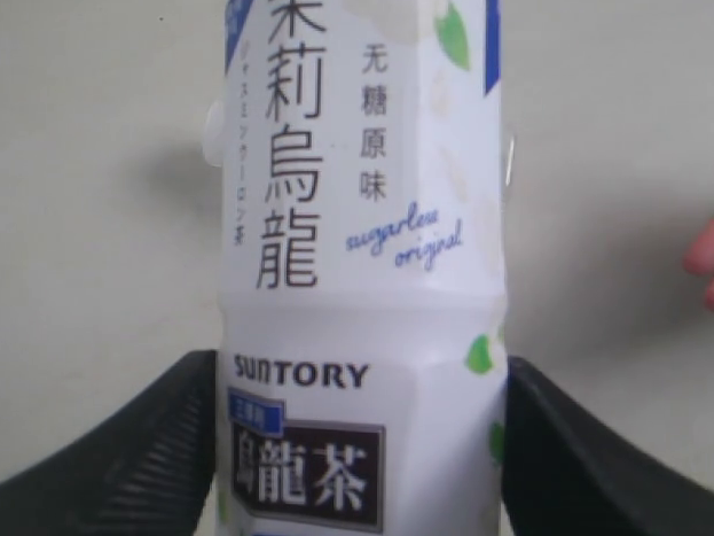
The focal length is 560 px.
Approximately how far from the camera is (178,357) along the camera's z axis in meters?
0.355

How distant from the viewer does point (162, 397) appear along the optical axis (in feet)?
0.309

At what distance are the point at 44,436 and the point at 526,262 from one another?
31.6 cm

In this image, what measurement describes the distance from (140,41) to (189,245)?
5.81 inches

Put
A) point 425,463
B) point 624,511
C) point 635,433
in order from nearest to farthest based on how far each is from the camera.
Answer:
point 624,511
point 425,463
point 635,433

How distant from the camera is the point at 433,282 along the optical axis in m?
0.095

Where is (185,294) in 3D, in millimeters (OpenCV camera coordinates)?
(-109, 17, 360)

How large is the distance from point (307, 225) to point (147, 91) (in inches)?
13.04

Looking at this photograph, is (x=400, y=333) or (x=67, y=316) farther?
(x=67, y=316)

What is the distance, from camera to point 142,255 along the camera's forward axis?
14.35 inches

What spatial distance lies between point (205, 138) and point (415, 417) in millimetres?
273

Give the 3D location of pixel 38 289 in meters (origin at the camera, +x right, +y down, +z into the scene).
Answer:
(-0.202, 0.014, 0.362)

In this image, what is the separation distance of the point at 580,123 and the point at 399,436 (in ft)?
1.102

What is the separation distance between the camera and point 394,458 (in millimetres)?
93

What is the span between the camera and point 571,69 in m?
0.377

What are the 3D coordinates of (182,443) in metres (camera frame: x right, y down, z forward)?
(-0.029, 0.029, 0.096)

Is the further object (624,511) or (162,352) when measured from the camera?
(162,352)

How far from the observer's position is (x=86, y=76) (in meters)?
0.382

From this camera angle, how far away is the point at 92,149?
0.375 meters

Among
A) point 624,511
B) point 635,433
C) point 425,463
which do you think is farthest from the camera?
point 635,433

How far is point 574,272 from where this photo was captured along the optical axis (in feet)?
1.178

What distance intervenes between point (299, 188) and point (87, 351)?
1.013 ft

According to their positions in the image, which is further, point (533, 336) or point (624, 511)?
point (533, 336)
